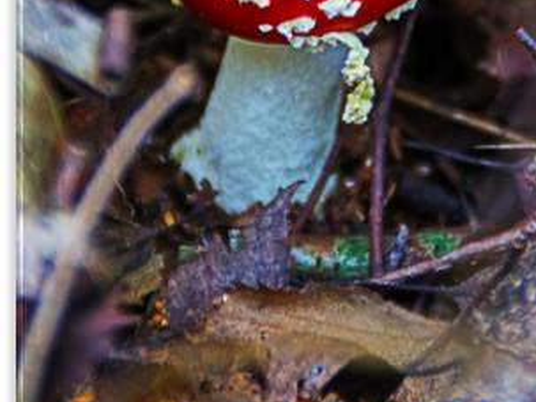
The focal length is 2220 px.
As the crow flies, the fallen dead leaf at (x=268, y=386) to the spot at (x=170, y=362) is 2.1 centimetres.
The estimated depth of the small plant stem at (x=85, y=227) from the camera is 45.4 centimetres.
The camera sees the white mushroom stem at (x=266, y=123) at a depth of 48.6 centimetres.
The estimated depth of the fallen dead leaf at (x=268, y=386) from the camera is 46.0 centimetres.
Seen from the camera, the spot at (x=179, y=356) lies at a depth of 45.9 centimetres.
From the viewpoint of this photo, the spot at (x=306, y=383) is 46.2 centimetres away.
